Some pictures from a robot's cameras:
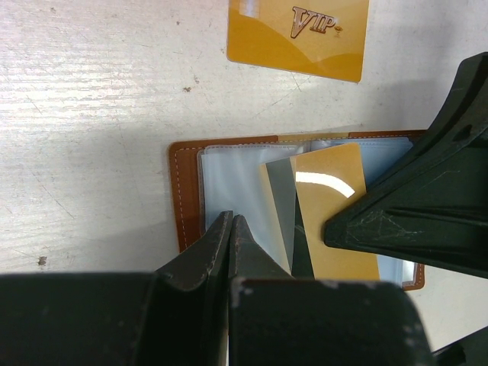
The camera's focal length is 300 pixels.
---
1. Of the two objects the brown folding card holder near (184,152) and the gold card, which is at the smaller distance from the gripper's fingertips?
The brown folding card holder
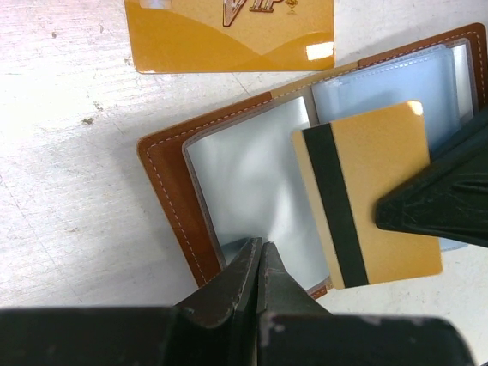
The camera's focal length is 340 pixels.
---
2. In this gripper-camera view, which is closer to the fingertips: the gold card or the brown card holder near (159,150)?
The brown card holder
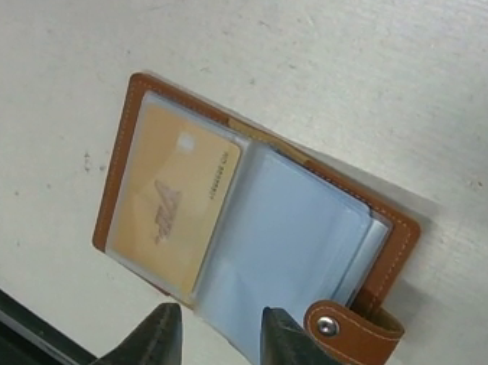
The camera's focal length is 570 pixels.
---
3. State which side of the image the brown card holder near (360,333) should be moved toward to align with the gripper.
Left
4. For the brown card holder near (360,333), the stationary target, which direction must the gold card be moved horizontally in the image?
Right
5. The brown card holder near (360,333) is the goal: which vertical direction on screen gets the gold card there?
Down
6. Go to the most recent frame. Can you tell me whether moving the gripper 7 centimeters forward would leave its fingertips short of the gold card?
Yes
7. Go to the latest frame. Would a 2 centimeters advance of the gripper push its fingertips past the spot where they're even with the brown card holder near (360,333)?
No
